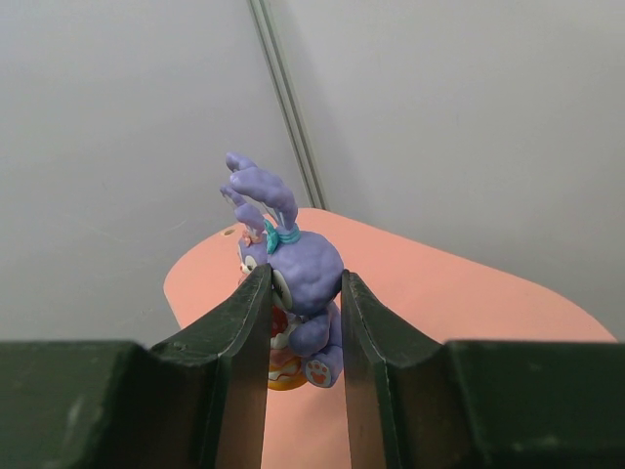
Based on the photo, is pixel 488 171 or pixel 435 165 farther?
pixel 435 165

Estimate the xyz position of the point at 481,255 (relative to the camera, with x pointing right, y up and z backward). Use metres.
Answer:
(0.256, -0.033, -0.581)

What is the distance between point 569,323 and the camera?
18.6 centimetres

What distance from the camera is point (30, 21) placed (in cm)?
55.8

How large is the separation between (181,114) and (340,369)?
66.7cm

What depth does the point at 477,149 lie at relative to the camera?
504 millimetres

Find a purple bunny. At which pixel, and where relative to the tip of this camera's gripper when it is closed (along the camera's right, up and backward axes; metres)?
(299,274), offset (-0.002, 0.004, 0.016)

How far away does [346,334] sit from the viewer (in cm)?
11.7

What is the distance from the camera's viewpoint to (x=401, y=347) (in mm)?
74

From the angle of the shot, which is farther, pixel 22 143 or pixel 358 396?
pixel 22 143

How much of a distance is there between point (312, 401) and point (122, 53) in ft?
2.177

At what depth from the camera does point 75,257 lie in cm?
65.3

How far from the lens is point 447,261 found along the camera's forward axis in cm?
26.3

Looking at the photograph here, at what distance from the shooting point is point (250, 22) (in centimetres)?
73.0

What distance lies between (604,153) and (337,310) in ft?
1.274

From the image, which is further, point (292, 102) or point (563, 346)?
point (292, 102)

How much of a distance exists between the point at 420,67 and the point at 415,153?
129 mm

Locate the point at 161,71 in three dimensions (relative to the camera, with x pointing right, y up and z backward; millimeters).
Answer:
(-267, 284, -666)
